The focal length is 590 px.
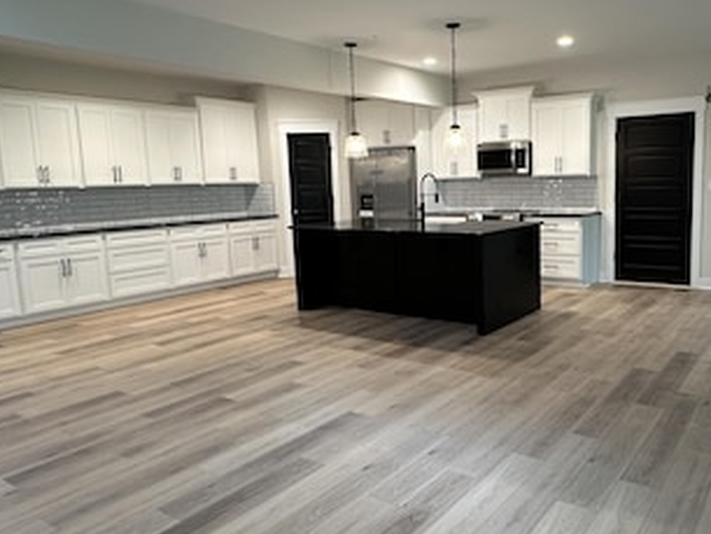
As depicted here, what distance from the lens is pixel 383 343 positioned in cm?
484

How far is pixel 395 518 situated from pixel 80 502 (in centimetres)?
138

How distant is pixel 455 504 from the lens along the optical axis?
2.41 metres

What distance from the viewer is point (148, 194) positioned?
763cm

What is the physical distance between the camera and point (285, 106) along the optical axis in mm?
8126

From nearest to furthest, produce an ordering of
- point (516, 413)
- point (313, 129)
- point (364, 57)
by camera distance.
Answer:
1. point (516, 413)
2. point (364, 57)
3. point (313, 129)

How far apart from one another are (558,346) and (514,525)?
2465mm

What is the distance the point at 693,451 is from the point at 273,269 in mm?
6359

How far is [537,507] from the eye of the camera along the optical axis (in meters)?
2.33

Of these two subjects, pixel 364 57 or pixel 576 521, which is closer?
pixel 576 521

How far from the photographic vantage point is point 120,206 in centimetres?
746

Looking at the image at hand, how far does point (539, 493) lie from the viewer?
7.95 feet

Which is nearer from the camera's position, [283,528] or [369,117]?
[283,528]

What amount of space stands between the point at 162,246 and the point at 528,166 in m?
4.48

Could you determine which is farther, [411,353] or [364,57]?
[364,57]

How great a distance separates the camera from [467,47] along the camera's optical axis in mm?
6224

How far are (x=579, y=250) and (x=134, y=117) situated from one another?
5.33 meters

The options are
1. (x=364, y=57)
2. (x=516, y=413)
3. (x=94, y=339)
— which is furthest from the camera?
(x=364, y=57)

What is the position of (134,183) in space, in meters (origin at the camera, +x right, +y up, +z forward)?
(-2.40, 0.96, 7.16)

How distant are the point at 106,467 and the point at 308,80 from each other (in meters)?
4.57

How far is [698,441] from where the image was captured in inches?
107

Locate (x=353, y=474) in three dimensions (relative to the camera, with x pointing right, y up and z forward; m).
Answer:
(0.02, -0.95, 2.75)

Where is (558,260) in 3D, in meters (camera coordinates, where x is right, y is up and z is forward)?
(2.53, 0.09, 6.86)
